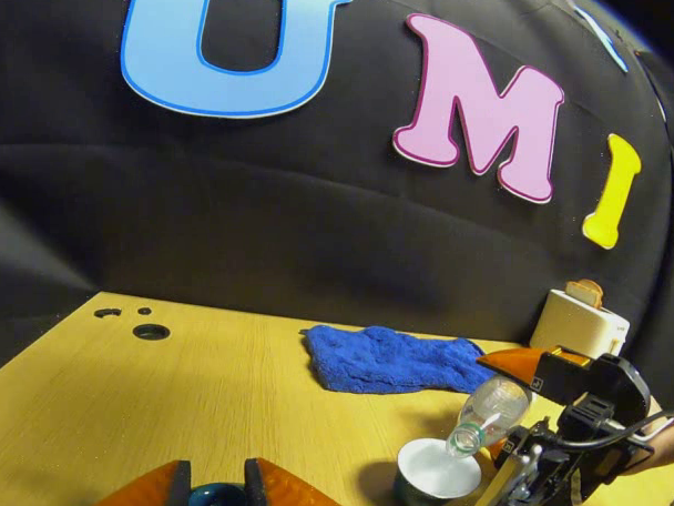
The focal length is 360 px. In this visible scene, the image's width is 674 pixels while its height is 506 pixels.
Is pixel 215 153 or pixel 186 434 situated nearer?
pixel 186 434

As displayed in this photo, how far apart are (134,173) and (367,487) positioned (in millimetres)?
524

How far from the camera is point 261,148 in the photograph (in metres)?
0.469

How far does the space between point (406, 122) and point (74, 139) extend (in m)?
0.487

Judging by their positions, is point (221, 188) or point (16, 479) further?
point (221, 188)

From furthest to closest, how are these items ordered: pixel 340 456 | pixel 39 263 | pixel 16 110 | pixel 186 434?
pixel 39 263 → pixel 16 110 → pixel 340 456 → pixel 186 434

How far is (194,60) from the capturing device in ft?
1.263

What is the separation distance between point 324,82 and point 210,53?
0.161m

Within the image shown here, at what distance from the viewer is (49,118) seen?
0.350 metres

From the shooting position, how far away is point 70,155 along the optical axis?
389 mm

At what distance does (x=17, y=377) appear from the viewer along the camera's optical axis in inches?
9.14

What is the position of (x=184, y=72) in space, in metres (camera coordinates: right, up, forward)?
(-0.173, 0.284, 0.387)

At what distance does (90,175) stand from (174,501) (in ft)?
1.670

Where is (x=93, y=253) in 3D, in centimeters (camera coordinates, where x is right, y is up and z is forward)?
(-38.8, 1.0, 47.1)

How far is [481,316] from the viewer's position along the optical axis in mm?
683

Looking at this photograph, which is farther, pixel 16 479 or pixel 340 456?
pixel 340 456

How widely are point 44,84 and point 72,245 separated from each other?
12.24 inches

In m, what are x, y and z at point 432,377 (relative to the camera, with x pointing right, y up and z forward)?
(0.149, -0.190, 0.468)

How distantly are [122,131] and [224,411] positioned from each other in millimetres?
437

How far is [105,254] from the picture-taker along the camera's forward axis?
0.479m

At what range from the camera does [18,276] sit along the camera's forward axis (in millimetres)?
402

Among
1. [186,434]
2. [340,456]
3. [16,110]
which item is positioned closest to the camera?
[186,434]

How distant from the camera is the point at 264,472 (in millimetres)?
107
